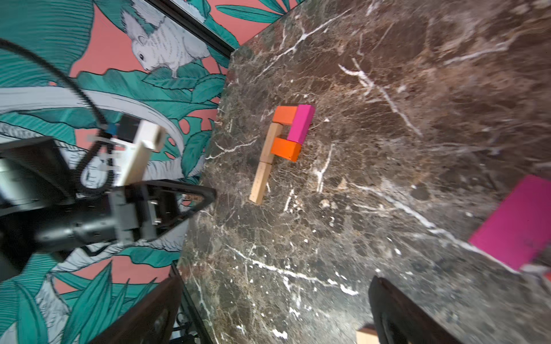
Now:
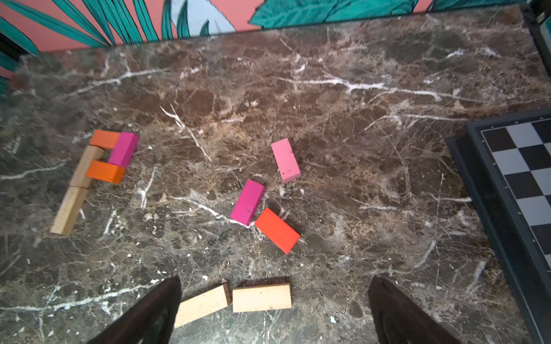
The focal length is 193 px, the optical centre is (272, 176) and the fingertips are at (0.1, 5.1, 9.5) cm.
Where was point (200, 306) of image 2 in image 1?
out of view
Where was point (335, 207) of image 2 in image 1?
out of view
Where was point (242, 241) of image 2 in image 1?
[493, 292]
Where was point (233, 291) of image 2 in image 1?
out of view
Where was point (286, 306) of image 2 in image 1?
out of view
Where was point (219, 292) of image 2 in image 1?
out of view
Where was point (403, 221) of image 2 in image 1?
out of view
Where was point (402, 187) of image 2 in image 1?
out of view
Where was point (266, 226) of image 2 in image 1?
out of view
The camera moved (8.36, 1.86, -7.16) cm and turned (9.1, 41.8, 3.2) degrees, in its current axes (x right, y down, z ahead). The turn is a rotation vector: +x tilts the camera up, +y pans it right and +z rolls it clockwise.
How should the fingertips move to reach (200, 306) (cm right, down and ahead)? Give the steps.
Same point in image 1: out of view, so can't triangulate
Depth by eye ≈ 25.3 cm
Right of the camera ≈ -9.5 cm
Down from the camera ≈ 15.9 cm
Offset = (right, down, depth) - fingertips = (-9.5, 15.9, 25.3) - (0.1, 5.1, 9.5) = (-9.6, 10.8, 15.8) cm
Would closing now pinch that exact spot? no
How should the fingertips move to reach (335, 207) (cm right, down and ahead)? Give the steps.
Same point in image 1: out of view, so can't triangulate
Depth by eye ≈ 27.9 cm
Right of the camera ≈ 9.1 cm
Down from the camera ≈ 4.2 cm
Offset = (right, down, depth) - fingertips = (9.1, 4.2, 27.9) - (0.1, 5.1, 9.5) = (9.0, -0.9, 18.4) cm
Would closing now pinch that exact spot? no
